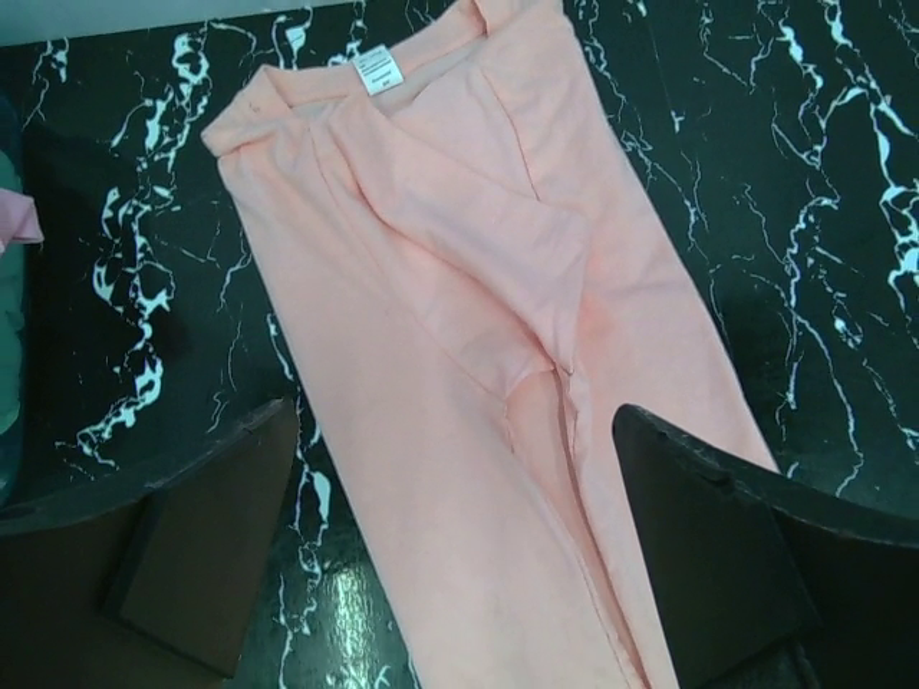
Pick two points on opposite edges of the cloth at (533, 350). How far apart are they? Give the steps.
Real size ≈ 22.9 cm
Edges: (324, 435), (692, 287)
Size in the image = √((692 - 324)² + (435 - 287)²) = 397 px
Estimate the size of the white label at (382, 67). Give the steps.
Real size ≈ 2.5 cm
Edges: (362, 78), (396, 61)
Size in the image = √((396 - 362)² + (78 - 61)²) = 38 px
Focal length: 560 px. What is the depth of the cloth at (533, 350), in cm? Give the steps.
Depth = focal length · real size / size in the image = 560 · 22.9 / 397 = 32.3 cm
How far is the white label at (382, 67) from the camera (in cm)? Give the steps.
Depth = focal length · real size / size in the image = 560 · 2.5 / 38 = 36.8 cm
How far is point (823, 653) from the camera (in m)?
0.067
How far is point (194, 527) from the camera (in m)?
0.095
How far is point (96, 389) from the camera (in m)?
0.331
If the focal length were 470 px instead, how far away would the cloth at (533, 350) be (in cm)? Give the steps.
Depth = focal length · real size / size in the image = 470 · 22.9 / 397 = 27.1 cm
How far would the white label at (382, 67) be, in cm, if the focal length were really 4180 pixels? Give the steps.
Depth = focal length · real size / size in the image = 4180 · 2.5 / 38 = 275.0 cm
